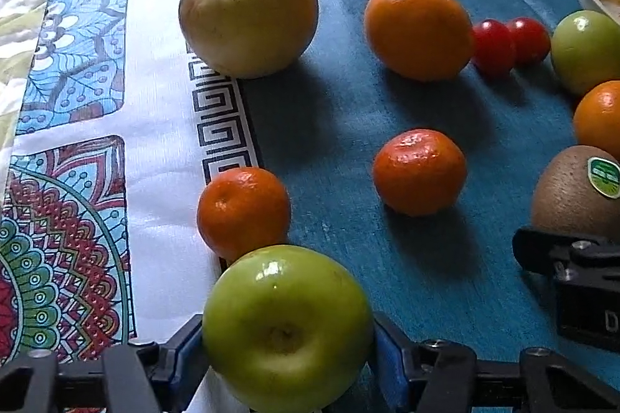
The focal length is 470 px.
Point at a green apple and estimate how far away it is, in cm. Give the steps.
Position in the image: (289, 322)
Edges: (227, 269), (346, 388)
Size in pixels = √((346 - 227)² + (388 - 269)²) = 168 px
Physical size ≈ 4.7 cm
Distance from the camera = focal length · physical size / size in pixels = 470 · 4.7 / 168 = 13.1 cm
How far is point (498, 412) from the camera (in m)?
0.154
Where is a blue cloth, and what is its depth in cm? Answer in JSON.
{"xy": [445, 275], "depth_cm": 18.8}
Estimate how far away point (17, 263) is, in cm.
18.4
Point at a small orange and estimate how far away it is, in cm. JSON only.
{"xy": [417, 30], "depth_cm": 21.1}
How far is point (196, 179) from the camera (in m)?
0.213
